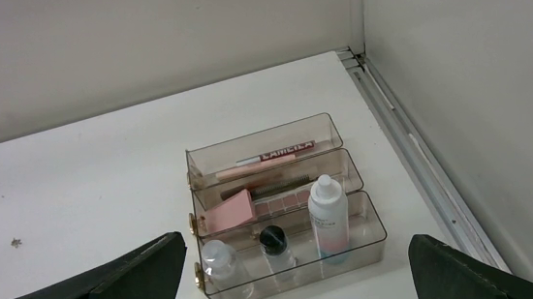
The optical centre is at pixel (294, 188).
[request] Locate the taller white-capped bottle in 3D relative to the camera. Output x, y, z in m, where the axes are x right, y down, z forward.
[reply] (0.037, 0.031, 0.409)
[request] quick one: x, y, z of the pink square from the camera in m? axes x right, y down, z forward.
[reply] (-0.088, 0.033, 0.535)
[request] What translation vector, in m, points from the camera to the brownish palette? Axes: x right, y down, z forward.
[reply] (-0.015, 0.025, 0.543)
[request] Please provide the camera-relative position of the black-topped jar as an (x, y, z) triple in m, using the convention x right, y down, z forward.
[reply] (-0.023, 0.059, 0.431)
